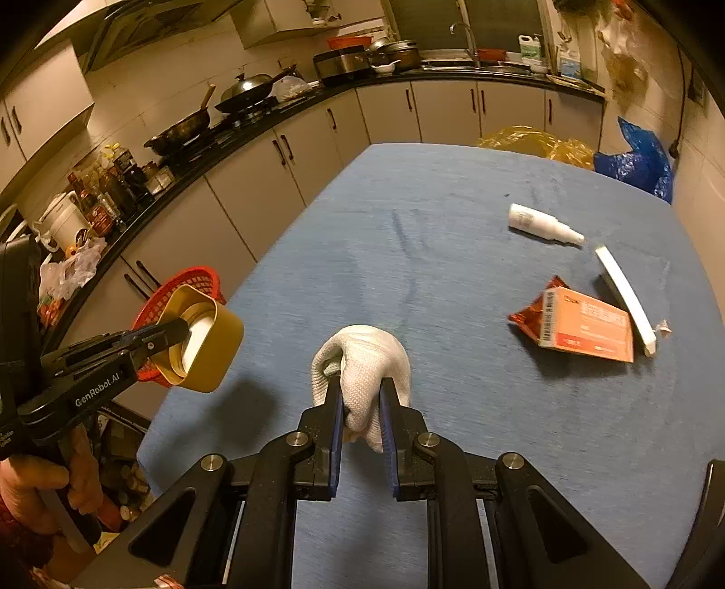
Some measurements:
Is the spot at pixel 476,353 nearer the camera than the spot at pixel 279,83, or is it the reverse?
A) the spot at pixel 279,83 B) the spot at pixel 476,353
=> B)
Checking: how far is the spot at pixel 476,353 from the spot at pixel 413,538?
A) 59 mm B) 95 mm C) 248 mm D) 154 mm
=> D)
For this image, determine the depth of the spot at pixel 413,538.
A) 142 mm B) 239 mm C) 84 mm D) 403 mm
=> A)
What is the distance between the spot at pixel 307,137 and the spot at pixel 279,83, measured point to point?
A) 1901 mm B) 1033 mm C) 562 mm
=> C)
